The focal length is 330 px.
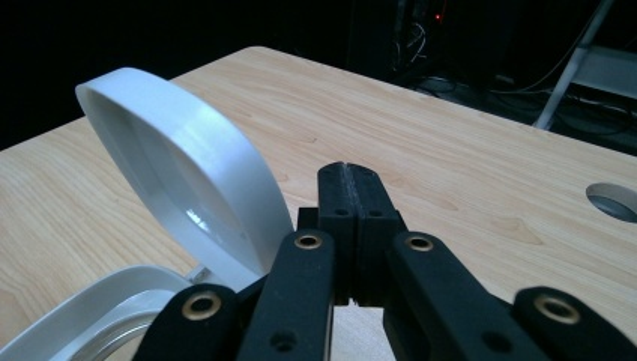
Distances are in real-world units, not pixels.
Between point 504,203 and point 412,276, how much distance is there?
10.68 inches

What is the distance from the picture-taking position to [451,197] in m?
0.30

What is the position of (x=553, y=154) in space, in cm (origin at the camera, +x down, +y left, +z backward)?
(-2.7, -24.8, -34.1)

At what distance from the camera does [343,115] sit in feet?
1.33

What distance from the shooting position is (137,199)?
0.998 feet

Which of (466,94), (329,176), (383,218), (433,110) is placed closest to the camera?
(383,218)

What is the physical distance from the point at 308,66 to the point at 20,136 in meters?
0.56

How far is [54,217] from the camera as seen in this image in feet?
0.95

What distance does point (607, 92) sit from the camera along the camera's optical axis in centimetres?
129.3

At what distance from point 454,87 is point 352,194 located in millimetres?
1697

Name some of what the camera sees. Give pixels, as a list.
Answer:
- raised lid [187,173]

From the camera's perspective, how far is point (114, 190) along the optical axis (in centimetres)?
31.4

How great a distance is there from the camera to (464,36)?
4.514 ft

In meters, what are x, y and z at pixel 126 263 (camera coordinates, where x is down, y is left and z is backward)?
(0.066, 0.149, -0.254)

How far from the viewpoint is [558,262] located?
0.24 m

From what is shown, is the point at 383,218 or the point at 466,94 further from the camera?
the point at 466,94

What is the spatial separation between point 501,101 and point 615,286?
61.03 inches

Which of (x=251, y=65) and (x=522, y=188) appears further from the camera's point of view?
(x=251, y=65)
